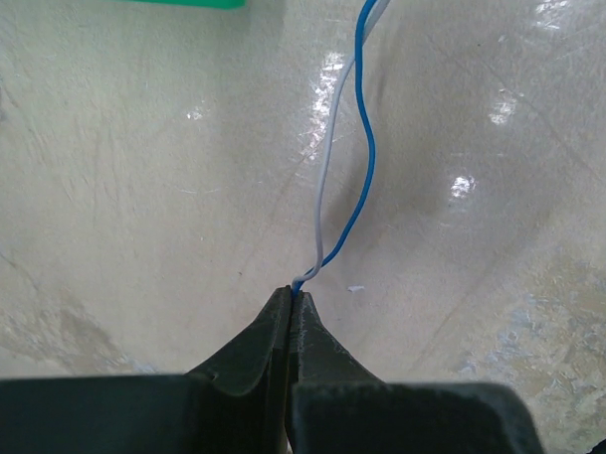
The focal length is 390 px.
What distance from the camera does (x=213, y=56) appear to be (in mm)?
143

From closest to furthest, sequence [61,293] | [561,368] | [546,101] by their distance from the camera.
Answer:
[546,101], [561,368], [61,293]

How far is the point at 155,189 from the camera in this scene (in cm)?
18.3

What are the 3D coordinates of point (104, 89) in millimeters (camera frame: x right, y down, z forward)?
(-82, -57, 163)

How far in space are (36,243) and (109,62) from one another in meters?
0.13

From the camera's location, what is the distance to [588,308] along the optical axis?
5.98 inches

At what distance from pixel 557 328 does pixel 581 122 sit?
0.09 metres

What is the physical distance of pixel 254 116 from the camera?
5.92 inches

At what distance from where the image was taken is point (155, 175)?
0.18m

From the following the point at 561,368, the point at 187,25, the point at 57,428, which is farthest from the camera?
the point at 561,368

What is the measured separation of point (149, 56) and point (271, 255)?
0.10m

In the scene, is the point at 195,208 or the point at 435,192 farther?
the point at 195,208

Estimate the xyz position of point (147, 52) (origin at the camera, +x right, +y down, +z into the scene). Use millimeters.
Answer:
(-59, -67, 149)

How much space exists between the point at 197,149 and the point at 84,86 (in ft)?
0.18

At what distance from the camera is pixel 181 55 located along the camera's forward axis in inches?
5.76

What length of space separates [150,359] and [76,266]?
0.08 m

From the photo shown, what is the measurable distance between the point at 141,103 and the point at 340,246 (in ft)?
0.34

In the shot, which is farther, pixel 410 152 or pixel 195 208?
pixel 195 208

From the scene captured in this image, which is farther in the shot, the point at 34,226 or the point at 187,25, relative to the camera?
the point at 34,226

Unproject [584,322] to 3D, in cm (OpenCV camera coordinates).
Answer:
(11.7, 4.0, 15.6)

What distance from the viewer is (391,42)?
4.88 inches

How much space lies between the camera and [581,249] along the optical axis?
0.461 ft

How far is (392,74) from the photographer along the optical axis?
0.13 m
